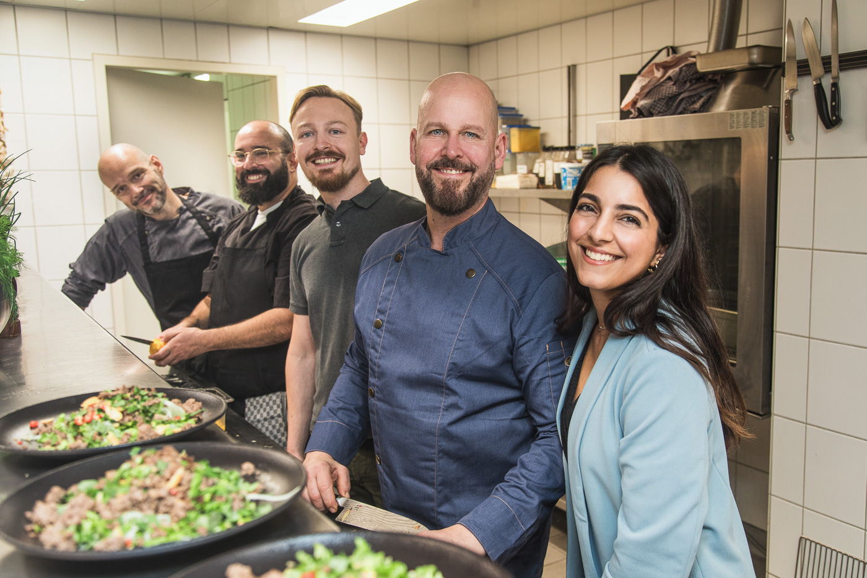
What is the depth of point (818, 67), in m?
1.790
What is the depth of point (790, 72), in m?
1.858
